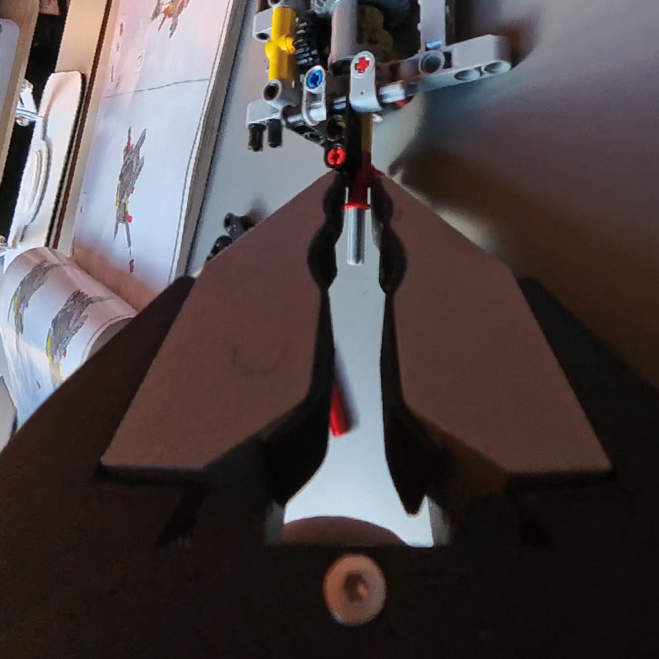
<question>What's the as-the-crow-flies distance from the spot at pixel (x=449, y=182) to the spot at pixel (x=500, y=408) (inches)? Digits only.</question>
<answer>3.1</answer>
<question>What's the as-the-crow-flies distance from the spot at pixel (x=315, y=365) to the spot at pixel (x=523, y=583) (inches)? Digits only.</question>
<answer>1.5</answer>
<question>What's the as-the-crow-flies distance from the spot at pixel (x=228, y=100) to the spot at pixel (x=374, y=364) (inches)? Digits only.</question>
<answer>6.1</answer>
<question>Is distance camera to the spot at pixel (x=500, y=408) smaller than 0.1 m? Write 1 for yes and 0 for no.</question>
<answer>1</answer>
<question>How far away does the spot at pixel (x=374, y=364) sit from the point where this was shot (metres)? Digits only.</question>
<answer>0.154</answer>
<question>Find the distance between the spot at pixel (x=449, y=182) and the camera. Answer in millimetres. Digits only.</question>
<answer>134</answer>
